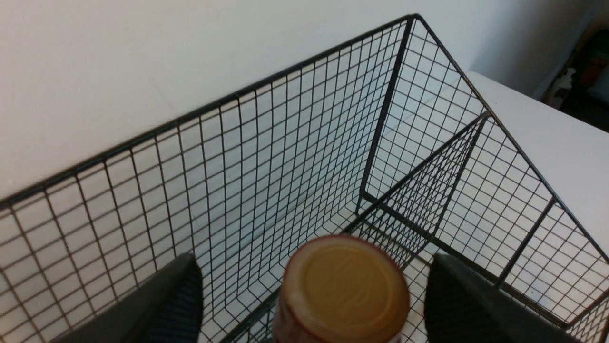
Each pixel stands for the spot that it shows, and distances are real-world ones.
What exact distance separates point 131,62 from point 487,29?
0.72 m

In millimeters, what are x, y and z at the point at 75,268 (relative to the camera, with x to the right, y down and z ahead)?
(-153, 61, 286)

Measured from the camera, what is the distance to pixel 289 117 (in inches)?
14.89

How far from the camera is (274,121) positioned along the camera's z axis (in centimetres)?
37.2

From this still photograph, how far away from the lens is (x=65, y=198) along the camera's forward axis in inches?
10.06

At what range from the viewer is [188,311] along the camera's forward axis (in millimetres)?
101

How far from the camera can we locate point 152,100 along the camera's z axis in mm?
274

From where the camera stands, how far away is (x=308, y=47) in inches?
14.71

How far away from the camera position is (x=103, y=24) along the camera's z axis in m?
0.22

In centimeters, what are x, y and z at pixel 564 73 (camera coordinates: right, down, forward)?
(122.8, -49.2, 205.5)

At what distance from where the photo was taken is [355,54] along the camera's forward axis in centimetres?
42.2

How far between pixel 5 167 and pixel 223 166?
0.15 m

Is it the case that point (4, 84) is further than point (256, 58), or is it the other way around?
point (256, 58)

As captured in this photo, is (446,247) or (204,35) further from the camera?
(446,247)

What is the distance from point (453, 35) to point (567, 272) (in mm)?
368

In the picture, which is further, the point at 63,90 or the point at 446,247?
the point at 446,247

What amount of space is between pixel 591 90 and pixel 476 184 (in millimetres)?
1824
